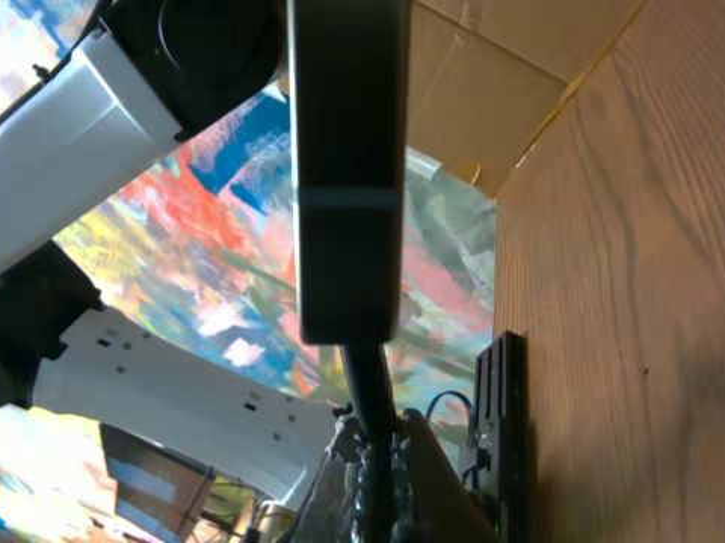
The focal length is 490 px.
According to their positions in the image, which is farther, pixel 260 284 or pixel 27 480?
pixel 27 480

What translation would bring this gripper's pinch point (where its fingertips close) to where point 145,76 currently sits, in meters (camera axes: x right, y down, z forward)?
(-0.089, -0.114, 0.103)

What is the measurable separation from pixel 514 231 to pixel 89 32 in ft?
1.831

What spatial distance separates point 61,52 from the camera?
84.8 centimetres

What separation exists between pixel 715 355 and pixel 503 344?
0.751 ft

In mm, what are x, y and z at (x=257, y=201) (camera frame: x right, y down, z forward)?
(-203, -136, 954)

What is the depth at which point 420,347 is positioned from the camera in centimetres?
112.0

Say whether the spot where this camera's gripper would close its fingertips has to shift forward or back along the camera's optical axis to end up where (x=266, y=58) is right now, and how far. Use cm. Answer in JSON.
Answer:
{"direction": "forward", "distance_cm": 10.2}

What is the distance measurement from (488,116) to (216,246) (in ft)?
2.059

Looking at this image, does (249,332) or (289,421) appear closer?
(289,421)

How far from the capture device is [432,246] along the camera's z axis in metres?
0.926

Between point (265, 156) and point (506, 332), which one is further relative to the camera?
point (265, 156)

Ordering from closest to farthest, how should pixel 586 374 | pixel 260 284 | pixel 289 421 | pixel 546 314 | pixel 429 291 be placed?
1. pixel 289 421
2. pixel 586 374
3. pixel 546 314
4. pixel 429 291
5. pixel 260 284

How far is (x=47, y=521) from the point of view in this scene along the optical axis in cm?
275.6

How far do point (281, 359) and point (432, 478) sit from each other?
1.232 meters

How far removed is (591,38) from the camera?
24.52 inches

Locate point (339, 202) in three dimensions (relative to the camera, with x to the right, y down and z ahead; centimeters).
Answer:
(-0.3, -0.9, 6.1)

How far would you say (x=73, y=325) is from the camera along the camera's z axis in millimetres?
310

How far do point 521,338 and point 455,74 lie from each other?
1.308 feet

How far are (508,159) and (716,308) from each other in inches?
20.04

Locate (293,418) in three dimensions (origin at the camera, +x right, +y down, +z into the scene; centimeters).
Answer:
(-4.6, 9.9, 32.9)

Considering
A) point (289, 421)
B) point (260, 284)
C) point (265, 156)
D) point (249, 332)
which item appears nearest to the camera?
point (289, 421)

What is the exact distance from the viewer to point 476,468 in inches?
16.74

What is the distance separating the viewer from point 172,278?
3.805 feet

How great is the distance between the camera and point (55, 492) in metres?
2.391

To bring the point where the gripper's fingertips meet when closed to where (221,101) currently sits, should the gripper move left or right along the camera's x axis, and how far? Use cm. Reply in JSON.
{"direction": "left", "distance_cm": 5.9}

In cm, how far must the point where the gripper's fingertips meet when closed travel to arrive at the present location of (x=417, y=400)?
119.5
